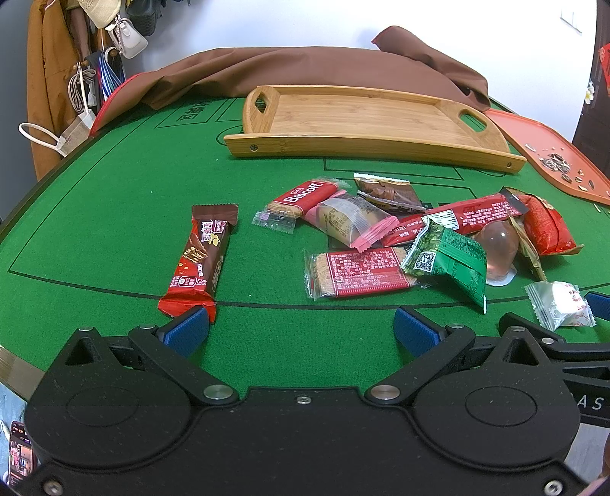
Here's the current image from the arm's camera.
Operator: Is it more than 20 centimeters from the camera to the spot at (x=428, y=134)? Answer yes or no.
Robot: yes
Operator: From the camera, how far is the spot at (x=483, y=45)? Use cm. Digits only.
Robot: 75.1
Operator: Next: the spot at (x=345, y=44) or the spot at (x=408, y=258), which is closer to the camera?
Robot: spot at (x=408, y=258)
Operator: Is the spot at (x=144, y=21) more remote from the camera than the spot at (x=331, y=245)? Answer yes or no.
Robot: yes
Operator: The spot at (x=370, y=107) is how far from the camera? Use cm. Digits only.
Robot: 41.5
